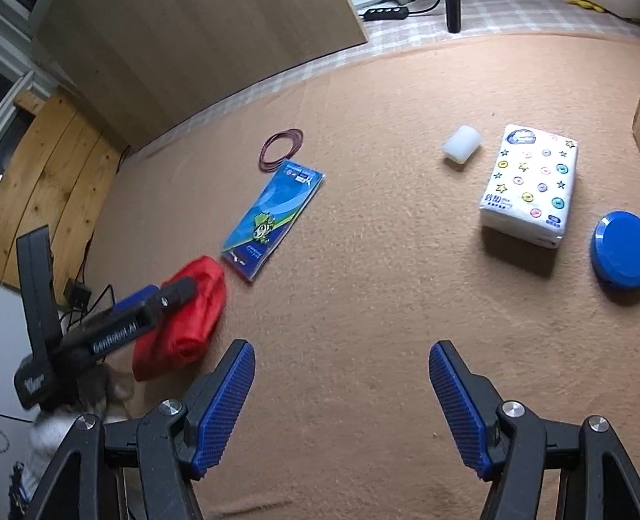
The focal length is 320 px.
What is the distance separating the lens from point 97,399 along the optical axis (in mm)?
180

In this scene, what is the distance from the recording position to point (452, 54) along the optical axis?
25.5 cm

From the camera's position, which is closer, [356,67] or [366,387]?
[366,387]

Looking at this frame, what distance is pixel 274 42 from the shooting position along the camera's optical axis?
358 millimetres

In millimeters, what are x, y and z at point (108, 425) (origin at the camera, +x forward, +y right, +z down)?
(67, -63, 48)

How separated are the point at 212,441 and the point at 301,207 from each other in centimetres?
21.6

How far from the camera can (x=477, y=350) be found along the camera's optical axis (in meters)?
0.162

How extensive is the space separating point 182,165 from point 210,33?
20.7cm

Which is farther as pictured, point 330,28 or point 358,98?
point 330,28

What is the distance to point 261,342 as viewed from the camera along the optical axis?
24.0 centimetres

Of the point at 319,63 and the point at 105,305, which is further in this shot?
the point at 105,305

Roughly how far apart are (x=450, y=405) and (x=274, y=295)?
0.595 ft

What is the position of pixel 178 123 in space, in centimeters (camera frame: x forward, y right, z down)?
(52.1, -27.5, -25.8)

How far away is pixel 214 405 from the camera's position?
78mm

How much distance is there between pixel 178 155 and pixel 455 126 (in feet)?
1.359

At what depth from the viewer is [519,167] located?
0.517 ft

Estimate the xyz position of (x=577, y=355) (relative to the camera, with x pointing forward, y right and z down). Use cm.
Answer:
(12.9, 14.5, 5.4)

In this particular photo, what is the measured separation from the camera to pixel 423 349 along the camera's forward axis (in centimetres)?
17.9

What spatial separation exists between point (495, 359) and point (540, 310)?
0.131ft

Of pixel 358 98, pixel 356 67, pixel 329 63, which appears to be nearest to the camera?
pixel 358 98

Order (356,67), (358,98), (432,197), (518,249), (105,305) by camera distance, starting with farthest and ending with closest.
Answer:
1. (105,305)
2. (356,67)
3. (358,98)
4. (432,197)
5. (518,249)

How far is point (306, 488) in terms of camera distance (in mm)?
178

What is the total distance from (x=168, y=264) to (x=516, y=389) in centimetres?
36.3
